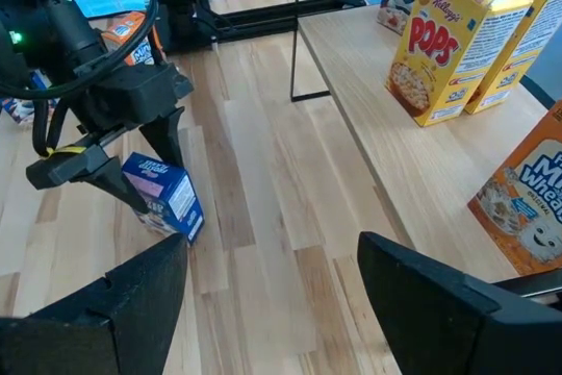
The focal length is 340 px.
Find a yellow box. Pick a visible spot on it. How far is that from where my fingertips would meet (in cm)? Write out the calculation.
Where the fingertips would meet: pixel (277, 245), depth ≈ 10.9 cm
Yellow box: pixel (457, 34), depth ≈ 26.7 cm
Forward = object depth - fingertip depth = 26.7 - 10.9 = 15.8 cm
Right of the fingertips ≈ 16.0 cm
Down from the fingertips ≈ -14.1 cm
Straight-line distance = √(forward² + right² + down²) = √(15.8² + 16.0² + (-14.1)²) = 26.5 cm
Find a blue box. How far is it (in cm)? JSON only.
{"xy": [160, 181], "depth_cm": 34.8}
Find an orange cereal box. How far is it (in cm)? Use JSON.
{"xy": [519, 206], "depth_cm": 23.5}
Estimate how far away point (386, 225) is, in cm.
44.3
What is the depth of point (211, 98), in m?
0.603
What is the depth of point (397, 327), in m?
0.083
